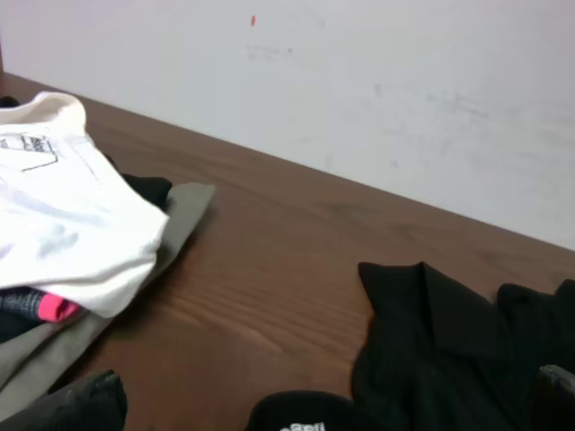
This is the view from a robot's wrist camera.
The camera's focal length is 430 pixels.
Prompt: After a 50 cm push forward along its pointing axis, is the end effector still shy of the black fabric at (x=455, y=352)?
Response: No.

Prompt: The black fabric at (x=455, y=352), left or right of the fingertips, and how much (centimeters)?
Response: Right: 11 cm.

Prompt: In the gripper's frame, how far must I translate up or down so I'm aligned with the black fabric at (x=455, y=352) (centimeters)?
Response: Down: 17 cm.

